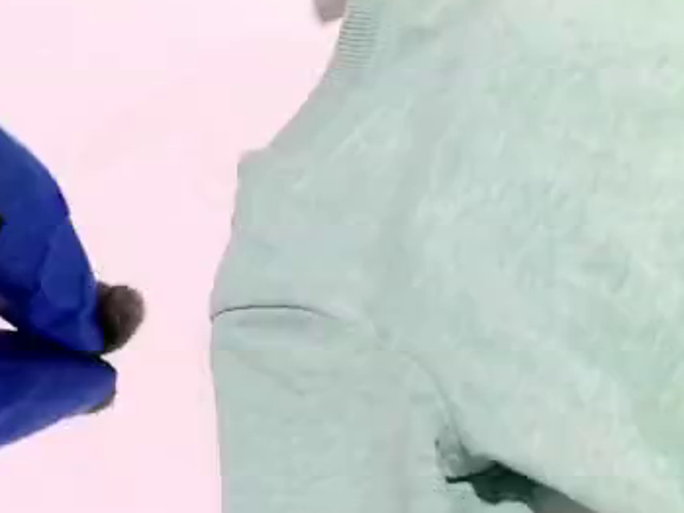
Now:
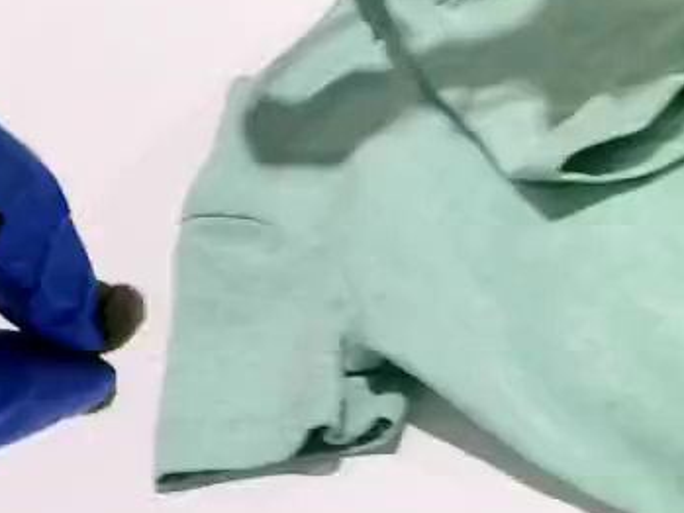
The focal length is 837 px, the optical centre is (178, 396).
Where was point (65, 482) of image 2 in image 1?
out of view
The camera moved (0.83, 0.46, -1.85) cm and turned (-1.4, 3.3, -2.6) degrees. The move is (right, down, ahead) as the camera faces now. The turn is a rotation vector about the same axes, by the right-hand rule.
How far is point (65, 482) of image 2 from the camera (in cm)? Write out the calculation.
Match in image 1: out of view, so can't triangulate
Depth by eye ≈ 20.2 cm
